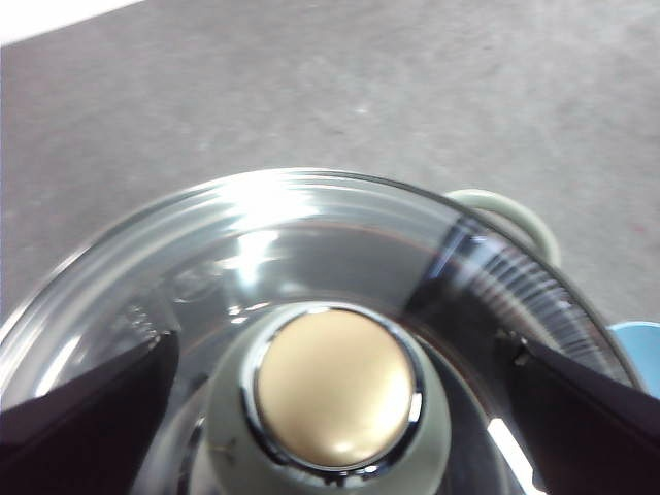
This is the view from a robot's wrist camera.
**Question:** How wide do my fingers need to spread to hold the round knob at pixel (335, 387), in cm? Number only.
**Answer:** 4.0

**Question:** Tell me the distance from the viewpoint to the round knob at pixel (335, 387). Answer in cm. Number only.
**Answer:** 12.2

